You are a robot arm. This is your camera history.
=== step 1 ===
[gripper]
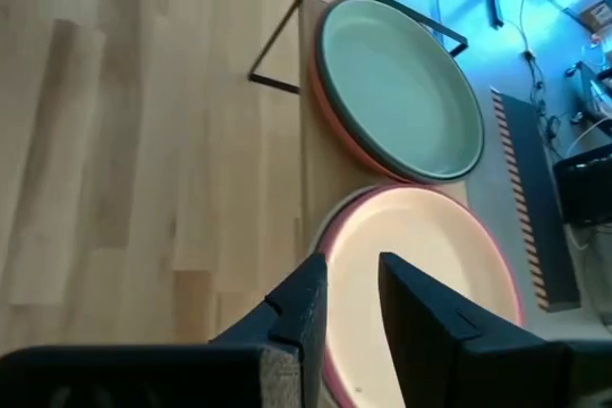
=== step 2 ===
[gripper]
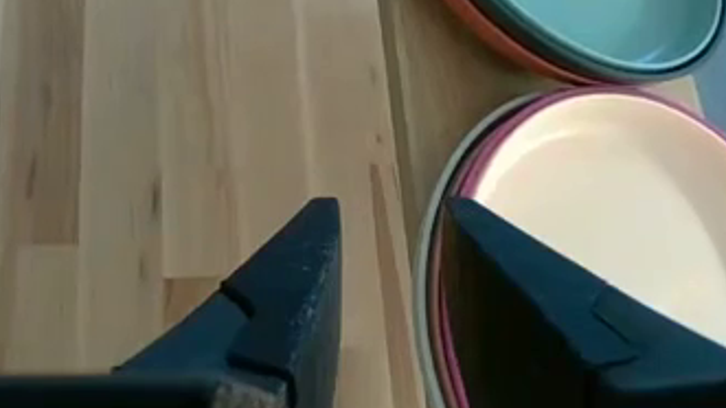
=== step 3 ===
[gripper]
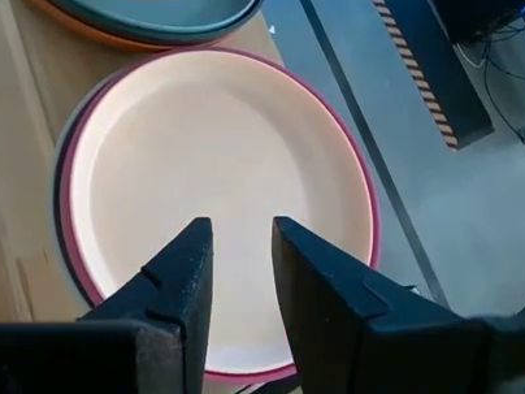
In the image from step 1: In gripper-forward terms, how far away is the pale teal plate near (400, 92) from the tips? 28 centimeters.
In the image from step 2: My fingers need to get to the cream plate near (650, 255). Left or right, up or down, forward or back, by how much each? Right by 13 centimeters; down by 11 centimeters; forward by 17 centimeters.
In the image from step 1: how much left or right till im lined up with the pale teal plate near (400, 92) Right by 6 centimeters.
